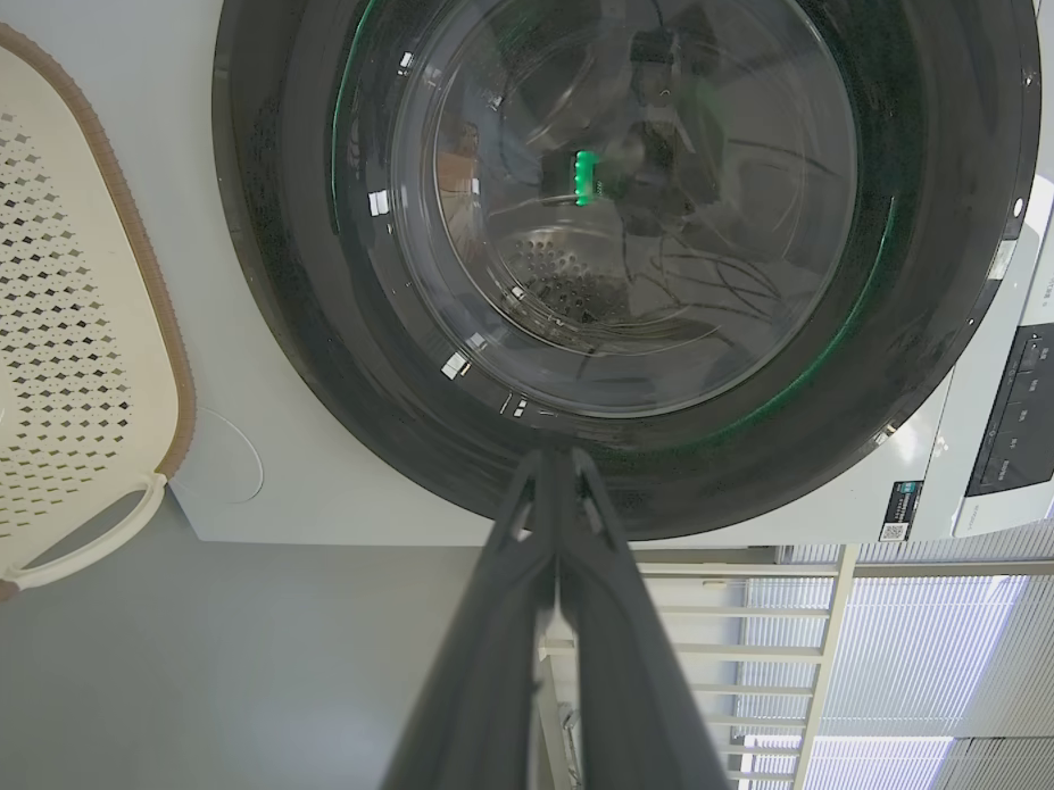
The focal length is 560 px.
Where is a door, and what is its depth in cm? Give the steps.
Position in the image: (937, 347)
Opposite edges: (239, 255), (1007, 255)
Span in the image = 1007 - 239 = 768 px
True span ≈ 44.0 cm
Depth = focal length · true span / span in the image = 560 · 44.0 / 768 = 32.1 cm
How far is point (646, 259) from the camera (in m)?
0.366
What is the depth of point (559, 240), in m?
0.367
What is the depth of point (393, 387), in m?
0.368
